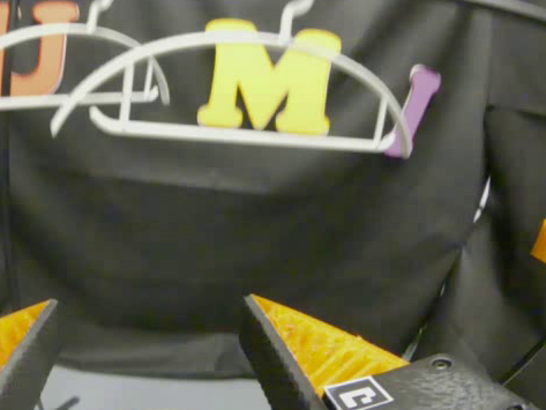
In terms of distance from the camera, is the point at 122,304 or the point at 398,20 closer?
the point at 398,20

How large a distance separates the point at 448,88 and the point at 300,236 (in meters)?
0.566

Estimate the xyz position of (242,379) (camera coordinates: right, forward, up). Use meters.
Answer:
(-0.056, 1.224, -0.726)

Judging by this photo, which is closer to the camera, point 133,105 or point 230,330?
point 133,105

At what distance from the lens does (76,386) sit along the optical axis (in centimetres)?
102.1

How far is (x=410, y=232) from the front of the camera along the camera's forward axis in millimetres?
990

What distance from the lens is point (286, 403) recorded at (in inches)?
3.73

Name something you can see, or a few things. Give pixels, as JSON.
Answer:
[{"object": "thin black stand pole", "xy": [4, 186]}, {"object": "black rail", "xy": [505, 9]}]

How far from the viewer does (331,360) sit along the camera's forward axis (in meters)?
0.105

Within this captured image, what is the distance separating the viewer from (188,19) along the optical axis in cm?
67.5

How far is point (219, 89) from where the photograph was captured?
2.384ft

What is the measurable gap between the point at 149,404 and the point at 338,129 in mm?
1104

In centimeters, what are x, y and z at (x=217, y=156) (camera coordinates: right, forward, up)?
(-12.1, 79.8, 12.0)

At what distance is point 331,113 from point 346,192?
0.218 metres

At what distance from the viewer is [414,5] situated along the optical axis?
2.399 feet

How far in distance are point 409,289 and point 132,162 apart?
91.2 centimetres

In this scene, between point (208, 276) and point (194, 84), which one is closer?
point (194, 84)

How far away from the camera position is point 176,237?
0.874 metres
